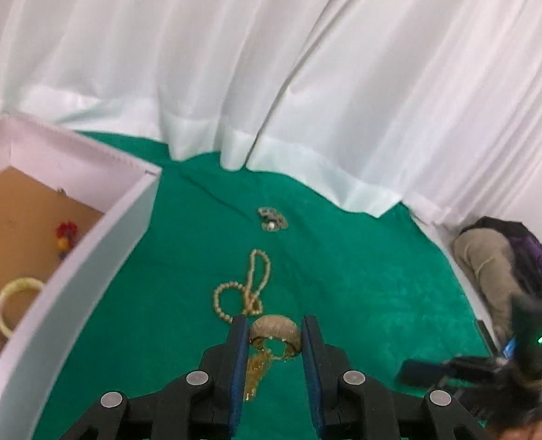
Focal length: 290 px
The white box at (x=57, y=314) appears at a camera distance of 17.4 centimetres.
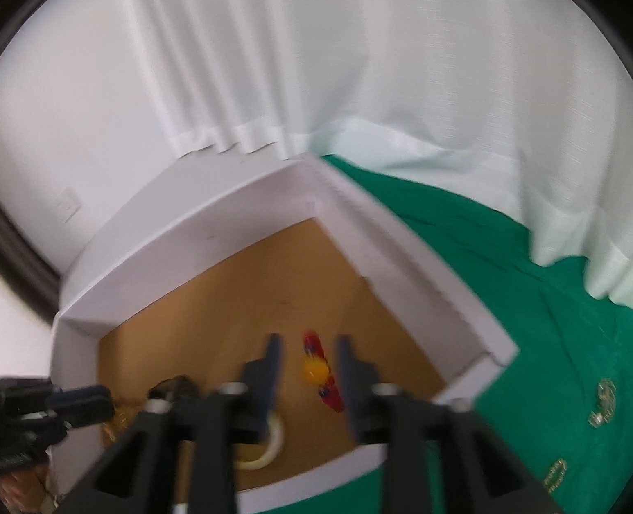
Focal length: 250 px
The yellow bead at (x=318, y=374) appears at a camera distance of 11.2 centimetres.
